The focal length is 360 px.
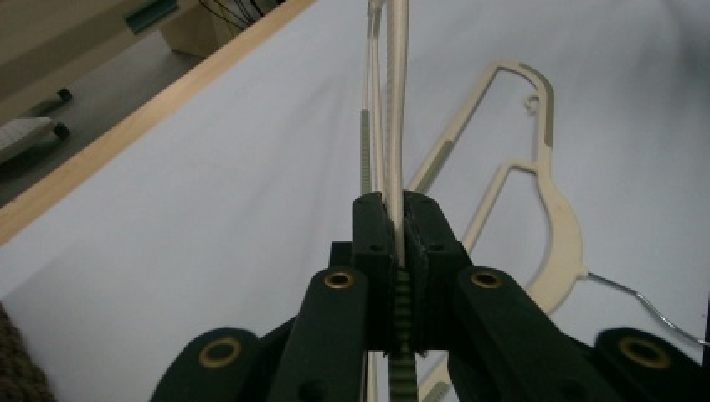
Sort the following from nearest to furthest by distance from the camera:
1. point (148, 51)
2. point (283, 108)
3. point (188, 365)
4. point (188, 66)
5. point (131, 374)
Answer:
point (188, 365), point (131, 374), point (283, 108), point (188, 66), point (148, 51)

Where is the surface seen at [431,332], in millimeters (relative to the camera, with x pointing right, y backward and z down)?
(16, -79, 29)

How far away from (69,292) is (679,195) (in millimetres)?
456

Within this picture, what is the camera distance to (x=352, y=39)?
1.509 ft

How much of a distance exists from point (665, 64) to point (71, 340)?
0.541 meters

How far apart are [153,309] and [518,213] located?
273 millimetres

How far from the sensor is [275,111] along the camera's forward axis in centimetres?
39.1

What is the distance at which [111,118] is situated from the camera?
1592 mm

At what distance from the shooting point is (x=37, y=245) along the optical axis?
324mm

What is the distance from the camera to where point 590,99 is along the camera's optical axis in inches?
12.58

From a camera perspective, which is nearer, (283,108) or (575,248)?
(575,248)

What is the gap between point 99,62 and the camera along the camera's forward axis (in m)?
1.273

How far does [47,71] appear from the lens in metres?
1.162

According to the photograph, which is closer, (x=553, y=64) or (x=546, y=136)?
(x=546, y=136)

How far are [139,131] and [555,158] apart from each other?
1.491ft

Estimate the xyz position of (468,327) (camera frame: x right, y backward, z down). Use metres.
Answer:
(0.020, -0.065, 0.023)

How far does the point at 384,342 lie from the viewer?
79mm
